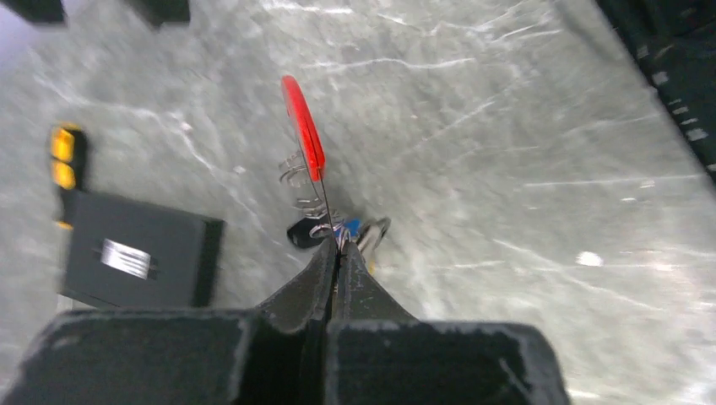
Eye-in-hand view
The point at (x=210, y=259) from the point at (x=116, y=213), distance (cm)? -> Somewhere around 10.2 centimetres.
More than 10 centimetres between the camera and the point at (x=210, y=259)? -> Yep
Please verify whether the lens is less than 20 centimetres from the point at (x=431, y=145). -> Nope
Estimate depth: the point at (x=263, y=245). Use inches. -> Approximately 11.7 inches.
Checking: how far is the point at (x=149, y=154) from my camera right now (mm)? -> 345 millimetres.
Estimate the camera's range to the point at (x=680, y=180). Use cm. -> The depth is 20.7 centimetres.
